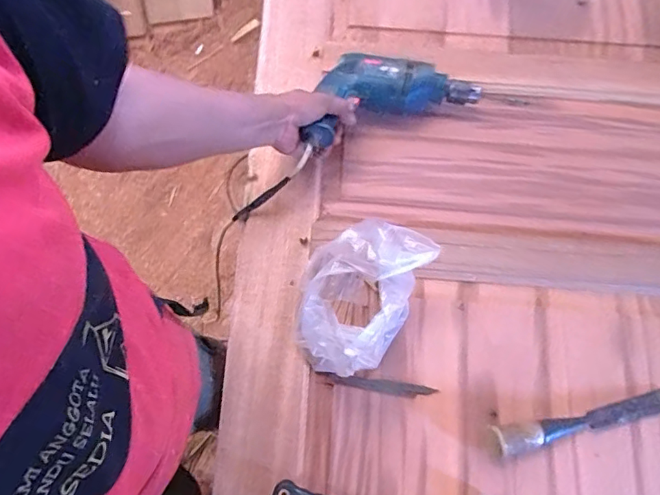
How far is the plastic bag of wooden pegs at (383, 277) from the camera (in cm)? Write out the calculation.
Opposite edges: (392, 223), (317, 372)
Physical span ≈ 20.1 cm
Apparent span = √((392 − 317)² + (372 − 223)²) = 167 px
Focal length ≈ 510 px
Depth = focal length × physical span / apparent span = 510 × 20.1 / 167 = 61.4 cm
